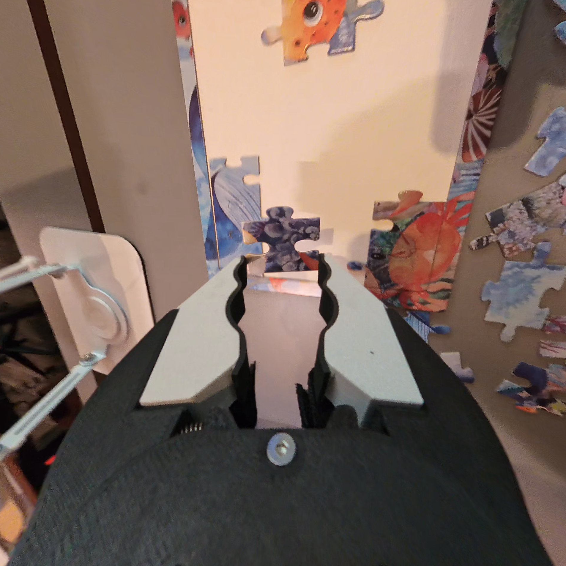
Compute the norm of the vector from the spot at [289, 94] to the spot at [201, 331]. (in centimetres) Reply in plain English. Best guess: 17.8 cm.
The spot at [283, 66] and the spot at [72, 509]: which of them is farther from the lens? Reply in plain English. The spot at [283, 66] is deeper.
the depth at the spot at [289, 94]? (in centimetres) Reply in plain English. Maybe 17.1 cm.
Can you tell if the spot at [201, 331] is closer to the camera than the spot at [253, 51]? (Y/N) Y
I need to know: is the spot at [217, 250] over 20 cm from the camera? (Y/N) Y
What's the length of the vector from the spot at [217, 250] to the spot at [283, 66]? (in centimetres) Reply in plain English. The distance is about 15.2 cm.
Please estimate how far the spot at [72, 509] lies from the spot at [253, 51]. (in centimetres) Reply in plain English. ~24.0 cm
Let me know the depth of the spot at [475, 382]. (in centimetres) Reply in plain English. It's roughly 20.1 cm from the lens.
